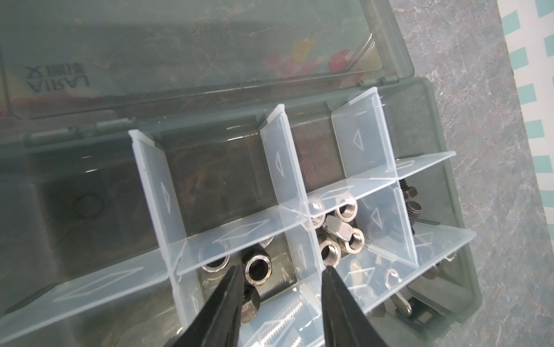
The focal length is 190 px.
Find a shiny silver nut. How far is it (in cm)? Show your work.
Pixel: (335, 227)
Opposite edges: (325, 221), (351, 235)
Size in pixels = √((351 - 325)² + (235 - 221)²) = 30 px
Physical size ≈ 2.3 cm
Distance from the camera = focal length · physical size / size in pixels = 190 · 2.3 / 30 = 14.6 cm
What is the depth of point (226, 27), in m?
0.160
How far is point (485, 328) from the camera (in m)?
0.250
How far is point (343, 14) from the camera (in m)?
0.204
